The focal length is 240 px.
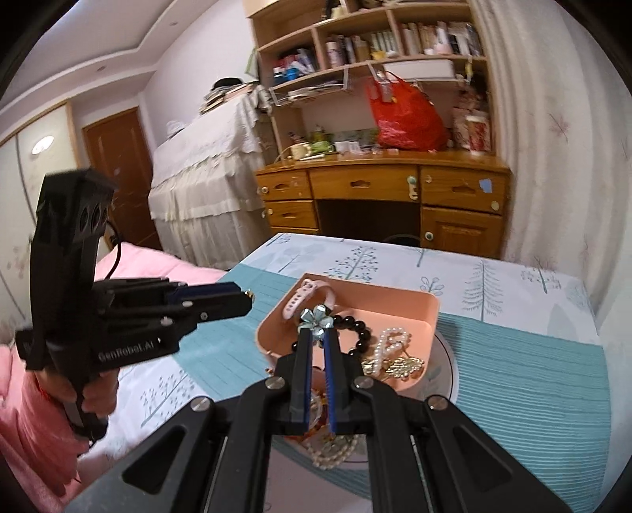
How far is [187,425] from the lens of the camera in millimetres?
55

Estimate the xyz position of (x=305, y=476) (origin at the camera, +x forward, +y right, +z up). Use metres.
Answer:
(0.155, -0.010, -0.177)

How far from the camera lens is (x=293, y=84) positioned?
100.5cm

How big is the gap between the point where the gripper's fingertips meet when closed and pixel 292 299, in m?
0.157

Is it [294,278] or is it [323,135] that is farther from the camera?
[323,135]

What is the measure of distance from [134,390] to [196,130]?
5.734 feet

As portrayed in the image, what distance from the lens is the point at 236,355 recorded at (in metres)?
0.291

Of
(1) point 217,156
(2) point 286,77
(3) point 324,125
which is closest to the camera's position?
(2) point 286,77

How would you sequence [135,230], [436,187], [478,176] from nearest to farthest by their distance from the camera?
1. [478,176]
2. [436,187]
3. [135,230]

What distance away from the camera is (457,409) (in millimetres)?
61

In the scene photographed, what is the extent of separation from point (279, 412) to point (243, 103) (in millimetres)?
1513

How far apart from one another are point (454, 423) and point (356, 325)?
0.732 ft

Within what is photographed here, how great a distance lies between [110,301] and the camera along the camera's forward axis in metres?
0.127

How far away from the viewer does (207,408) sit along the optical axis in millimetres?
64

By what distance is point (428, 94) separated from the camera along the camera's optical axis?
0.906m

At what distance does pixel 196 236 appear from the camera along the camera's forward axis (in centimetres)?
160.9

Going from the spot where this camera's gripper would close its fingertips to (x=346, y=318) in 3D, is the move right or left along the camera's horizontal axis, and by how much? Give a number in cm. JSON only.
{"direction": "right", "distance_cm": 3.4}

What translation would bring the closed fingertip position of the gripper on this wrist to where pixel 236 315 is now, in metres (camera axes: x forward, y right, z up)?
(0.038, -0.060, 0.005)

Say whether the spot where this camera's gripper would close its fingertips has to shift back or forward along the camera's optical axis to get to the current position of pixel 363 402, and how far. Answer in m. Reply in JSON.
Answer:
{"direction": "back", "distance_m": 0.054}

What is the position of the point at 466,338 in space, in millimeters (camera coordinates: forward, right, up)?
(235, 174, -78)

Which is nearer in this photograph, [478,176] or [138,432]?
[138,432]

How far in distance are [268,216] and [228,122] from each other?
65.4 centimetres

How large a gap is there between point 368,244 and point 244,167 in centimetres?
110.0

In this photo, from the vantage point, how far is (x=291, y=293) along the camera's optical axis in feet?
0.988

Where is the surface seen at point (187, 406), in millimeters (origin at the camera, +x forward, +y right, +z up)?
(63, -43, -45)

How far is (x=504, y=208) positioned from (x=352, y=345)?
81.0 cm

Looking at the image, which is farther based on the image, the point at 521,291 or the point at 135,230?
the point at 135,230
